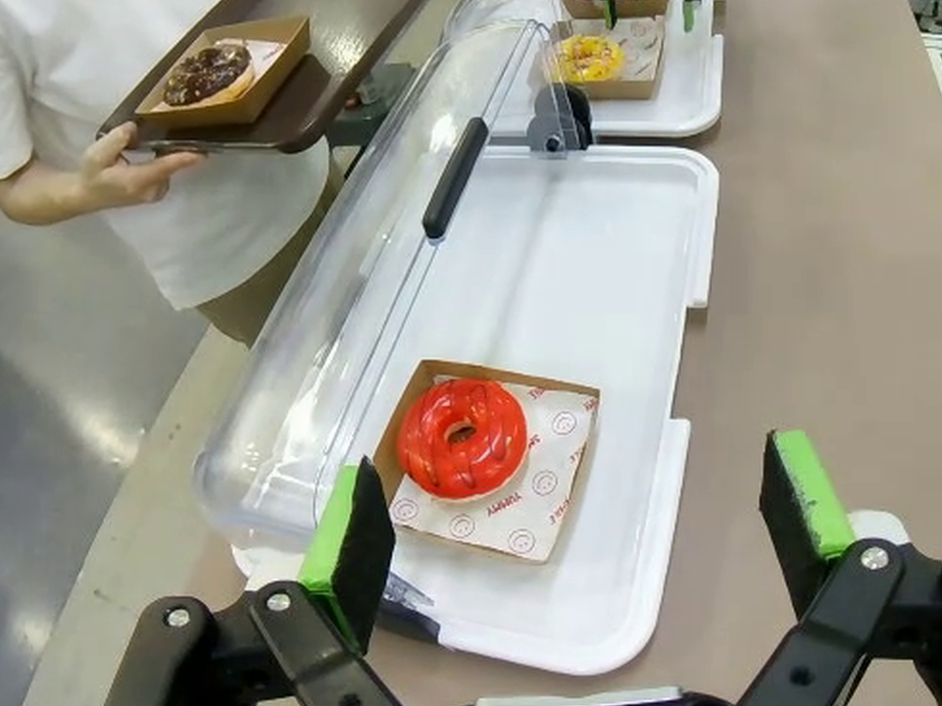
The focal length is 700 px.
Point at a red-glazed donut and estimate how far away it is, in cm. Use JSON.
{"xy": [464, 429], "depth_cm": 48.0}
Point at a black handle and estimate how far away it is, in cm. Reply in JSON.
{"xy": [460, 166], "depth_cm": 40.4}
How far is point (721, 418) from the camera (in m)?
0.477
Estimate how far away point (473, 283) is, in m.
0.604
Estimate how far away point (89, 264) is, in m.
2.272
